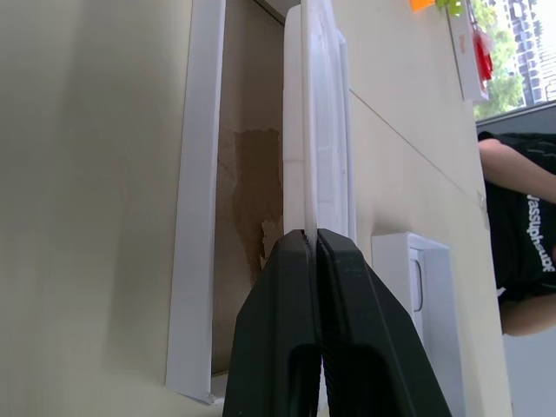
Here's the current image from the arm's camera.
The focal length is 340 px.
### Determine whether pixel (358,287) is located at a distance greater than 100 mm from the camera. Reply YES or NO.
NO.

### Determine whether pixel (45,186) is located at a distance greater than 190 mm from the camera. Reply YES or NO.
NO.

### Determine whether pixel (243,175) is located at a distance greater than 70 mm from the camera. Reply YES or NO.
YES.

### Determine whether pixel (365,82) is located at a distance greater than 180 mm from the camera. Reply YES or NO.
YES.

